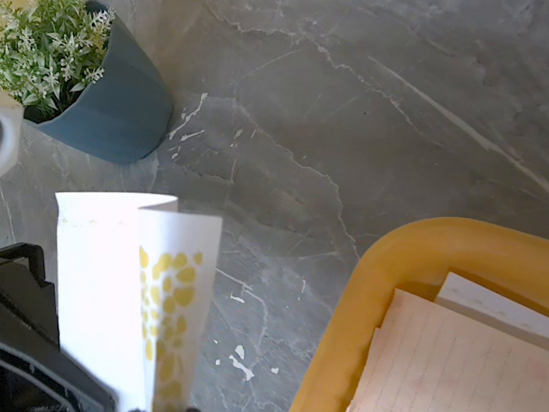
please estimate depth for the spot at pixel column 494, row 318
Answer:
~27.9 cm.
Is the spot at pixel column 343, row 358 in excess of 40 cm from the lens?
Answer:
No.
If you measured straight from the spot at pixel column 141, row 97 to the spot at pixel column 494, row 318 with a ruler, what would you get?
Answer:
~31.2 cm.
